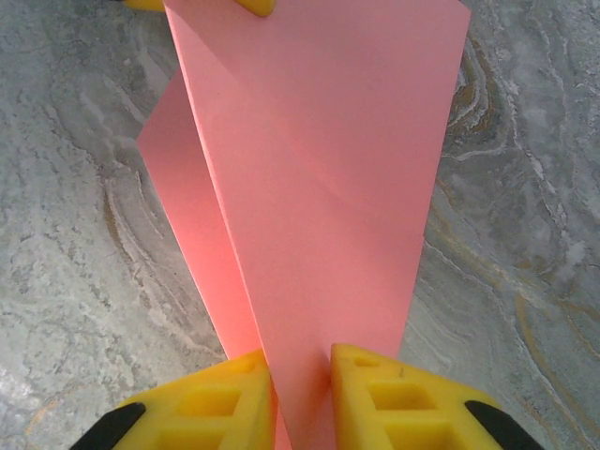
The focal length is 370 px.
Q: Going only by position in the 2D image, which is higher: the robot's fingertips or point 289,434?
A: The robot's fingertips.
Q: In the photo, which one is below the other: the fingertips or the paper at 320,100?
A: The fingertips.
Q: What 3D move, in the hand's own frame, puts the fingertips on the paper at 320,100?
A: Right: 5 millimeters, then up: 59 millimeters, then forward: 47 millimeters.
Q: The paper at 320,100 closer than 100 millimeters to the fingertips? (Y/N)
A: Y.
